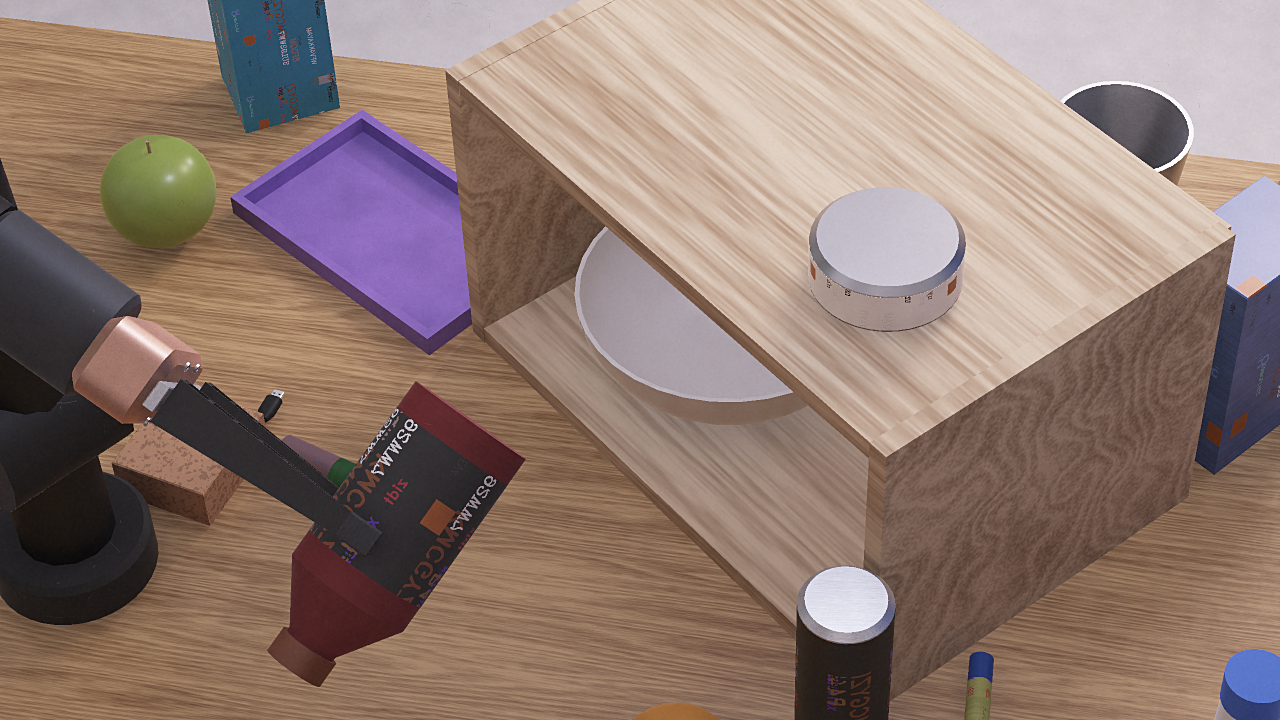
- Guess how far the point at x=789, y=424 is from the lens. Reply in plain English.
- Looks like 171 cm.
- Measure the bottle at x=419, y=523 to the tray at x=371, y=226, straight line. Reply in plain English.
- Just about 65 cm.
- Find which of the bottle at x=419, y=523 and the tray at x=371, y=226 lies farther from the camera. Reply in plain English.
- The tray is more distant.
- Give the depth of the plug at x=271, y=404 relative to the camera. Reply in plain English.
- It's about 174 cm away.
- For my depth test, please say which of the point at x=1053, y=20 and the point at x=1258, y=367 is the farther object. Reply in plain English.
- the point at x=1053, y=20
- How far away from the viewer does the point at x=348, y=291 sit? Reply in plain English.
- The depth is 182 cm.
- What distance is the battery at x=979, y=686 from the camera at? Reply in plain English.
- Estimated at 157 cm.
